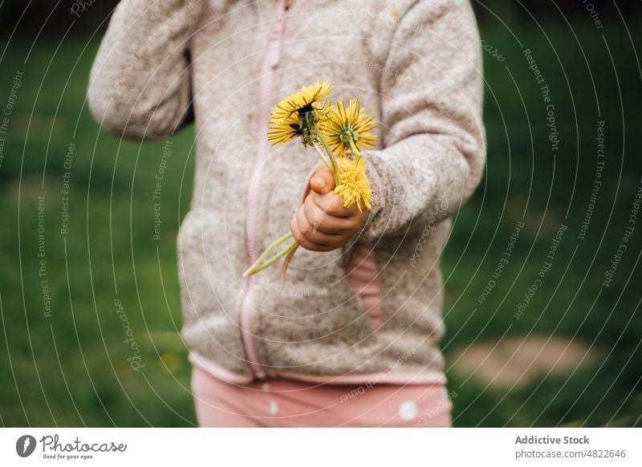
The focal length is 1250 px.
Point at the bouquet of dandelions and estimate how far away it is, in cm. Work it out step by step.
Location: (330, 148)
Edges: (282, 282), (331, 85)
Span in pixels = √((331 − 282)² + (282 − 85)²) = 203 px
True span ≈ 13.2 cm
Distance = focal length × true span ÷ span in pixels = 1250 × 13.2 ÷ 203 = 81.3 cm
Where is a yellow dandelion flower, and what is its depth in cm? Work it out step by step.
Location: (299, 114)
Edges: (270, 140), (331, 84)
Span in pixels = √((331 − 270)² + (140 − 84)²) = 83 px
True span ≈ 5.3 cm
Distance = focal length × true span ÷ span in pixels = 1250 × 5.3 ÷ 83 = 79.8 cm
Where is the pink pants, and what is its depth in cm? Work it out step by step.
Location: (317, 404)
Edges: (194, 399), (449, 407)
Span in pixels = √((449 − 194)² + (407 − 399)²) = 255 px
True span ≈ 20.4 cm
Distance = focal length × true span ÷ span in pixels = 1250 × 20.4 ÷ 255 = 100.0 cm
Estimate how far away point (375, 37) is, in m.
0.940
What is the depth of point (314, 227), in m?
0.818
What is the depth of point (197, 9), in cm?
100.7
